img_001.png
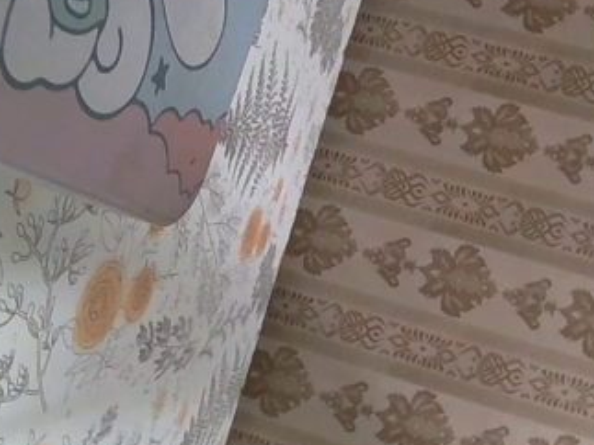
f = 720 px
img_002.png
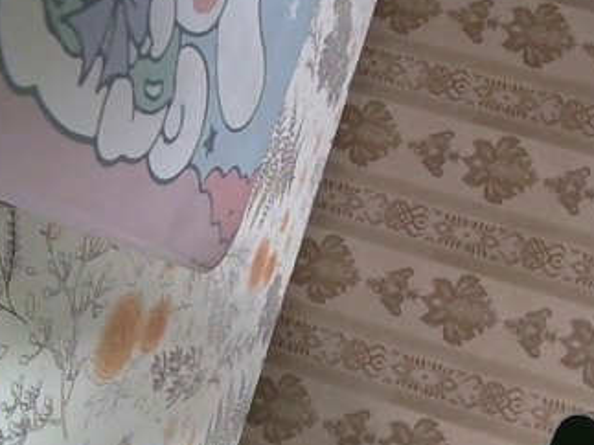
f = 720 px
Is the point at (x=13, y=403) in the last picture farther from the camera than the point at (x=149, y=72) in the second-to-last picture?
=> Yes
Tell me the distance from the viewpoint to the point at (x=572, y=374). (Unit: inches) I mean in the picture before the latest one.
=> 25.2 inches
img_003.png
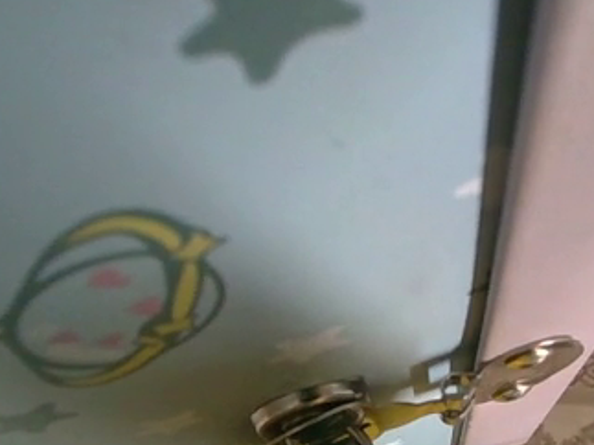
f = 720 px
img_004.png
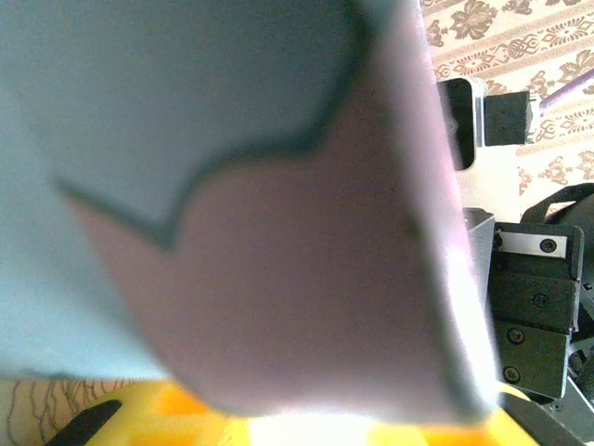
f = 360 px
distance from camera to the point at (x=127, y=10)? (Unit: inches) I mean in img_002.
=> 3.5 inches
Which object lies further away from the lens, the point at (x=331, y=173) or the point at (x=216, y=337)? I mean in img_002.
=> The point at (x=331, y=173)
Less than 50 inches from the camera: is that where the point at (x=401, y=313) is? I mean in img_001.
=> Yes
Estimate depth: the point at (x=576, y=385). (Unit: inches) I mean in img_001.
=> 25.1 inches
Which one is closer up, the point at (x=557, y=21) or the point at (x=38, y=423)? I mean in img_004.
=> The point at (x=38, y=423)
